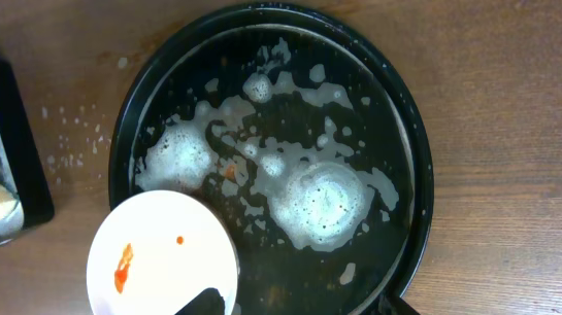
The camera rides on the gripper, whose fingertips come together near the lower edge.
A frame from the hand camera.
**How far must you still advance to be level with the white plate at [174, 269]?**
0.24 metres

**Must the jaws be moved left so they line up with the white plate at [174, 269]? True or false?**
true

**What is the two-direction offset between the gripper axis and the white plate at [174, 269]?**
left 0.14 metres / down 0.18 metres

